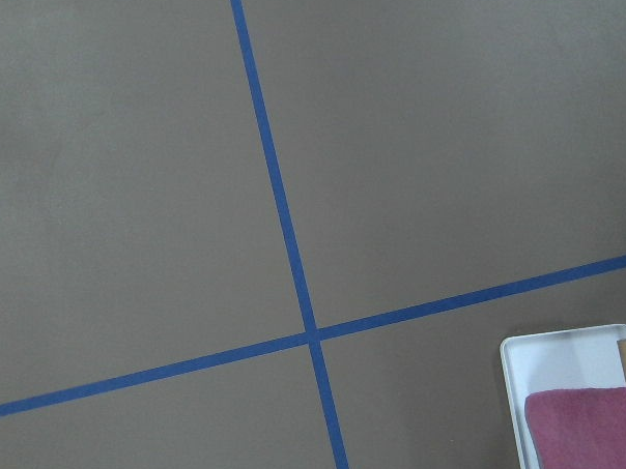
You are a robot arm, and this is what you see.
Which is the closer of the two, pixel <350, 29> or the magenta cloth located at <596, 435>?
The magenta cloth located at <596, 435>, it seems.
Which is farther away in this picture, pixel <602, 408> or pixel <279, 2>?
Pixel <279, 2>.
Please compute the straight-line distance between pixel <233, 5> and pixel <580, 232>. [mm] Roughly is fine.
380 mm or so.
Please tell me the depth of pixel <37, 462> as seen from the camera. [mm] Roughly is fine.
Depth: 405 mm.
